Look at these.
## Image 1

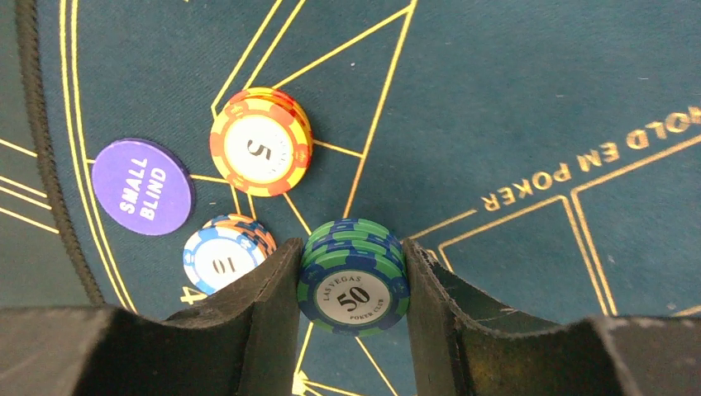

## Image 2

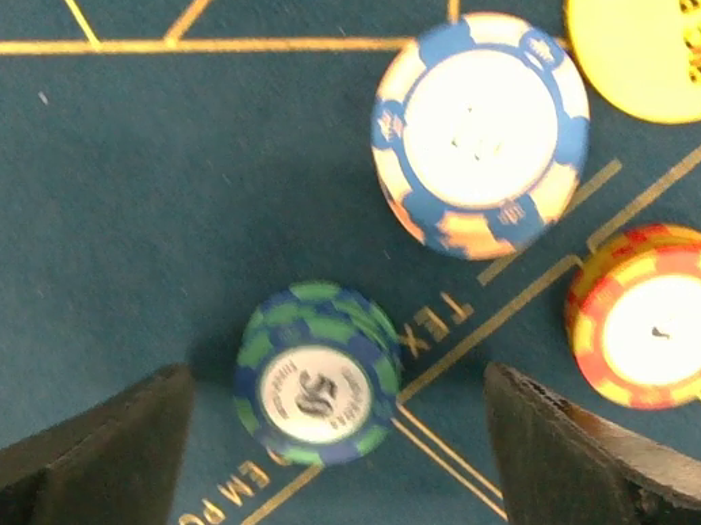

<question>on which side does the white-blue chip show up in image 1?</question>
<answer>Left</answer>
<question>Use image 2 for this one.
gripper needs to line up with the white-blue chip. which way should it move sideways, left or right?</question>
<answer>Right</answer>
